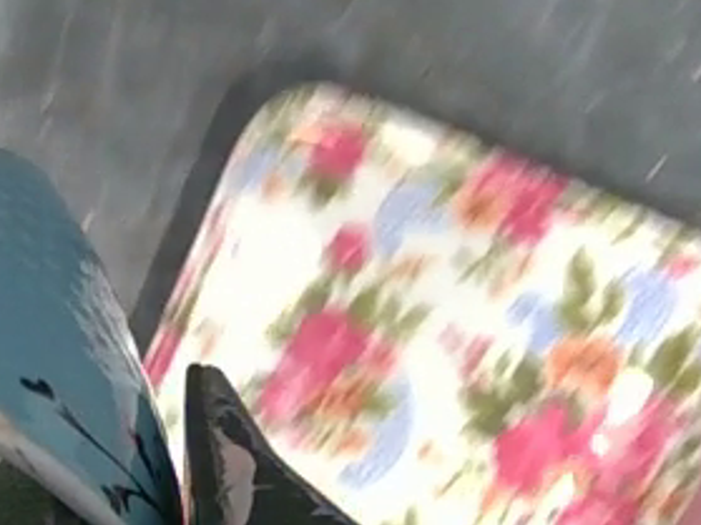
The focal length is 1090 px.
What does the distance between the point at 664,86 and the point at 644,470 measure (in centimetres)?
12.6

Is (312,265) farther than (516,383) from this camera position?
No

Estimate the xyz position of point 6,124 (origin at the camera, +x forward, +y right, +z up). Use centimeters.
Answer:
(29.7, -9.8, 3.9)

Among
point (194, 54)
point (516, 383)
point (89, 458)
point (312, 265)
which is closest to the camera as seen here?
point (89, 458)

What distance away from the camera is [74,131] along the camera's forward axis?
30.3cm

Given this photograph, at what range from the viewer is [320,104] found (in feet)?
1.013

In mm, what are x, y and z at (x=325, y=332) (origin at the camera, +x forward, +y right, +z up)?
(338, -9, -21)

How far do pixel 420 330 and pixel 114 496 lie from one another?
25.4 cm

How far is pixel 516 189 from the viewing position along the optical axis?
34.0cm

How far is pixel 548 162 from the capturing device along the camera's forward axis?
347 millimetres

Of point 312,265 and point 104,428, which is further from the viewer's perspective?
point 312,265

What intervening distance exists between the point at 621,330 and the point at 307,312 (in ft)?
0.337

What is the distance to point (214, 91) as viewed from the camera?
0.312 meters

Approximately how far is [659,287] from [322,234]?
11.1 centimetres

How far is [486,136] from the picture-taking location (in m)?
0.339

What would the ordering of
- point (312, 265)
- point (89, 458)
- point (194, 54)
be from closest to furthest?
point (89, 458), point (194, 54), point (312, 265)

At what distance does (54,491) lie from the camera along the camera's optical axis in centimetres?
9.1

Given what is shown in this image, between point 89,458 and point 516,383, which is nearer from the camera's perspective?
point 89,458

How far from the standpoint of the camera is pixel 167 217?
31.8 centimetres

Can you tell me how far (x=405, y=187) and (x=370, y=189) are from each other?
0.011 meters

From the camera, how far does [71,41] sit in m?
0.297

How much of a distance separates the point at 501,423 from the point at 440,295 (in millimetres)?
49

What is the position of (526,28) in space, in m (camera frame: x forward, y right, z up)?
(0.333, 0.050, 0.069)
